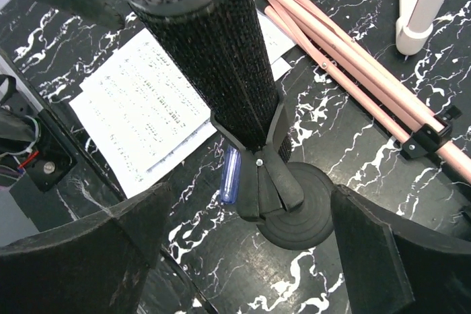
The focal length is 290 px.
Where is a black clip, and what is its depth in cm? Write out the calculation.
Location: (426, 140)
Opposite edges: (425, 124), (442, 145)
Size in pixels = sqrt((442 - 425)^2 + (145 - 124)^2) = 27 px
Actual size ≈ 3.0 cm
Depth = focal length * actual size / size in pixels = 290 * 3.0 / 27 = 32.2 cm
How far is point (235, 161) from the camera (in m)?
0.384
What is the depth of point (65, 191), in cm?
44.3
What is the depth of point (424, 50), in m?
0.388
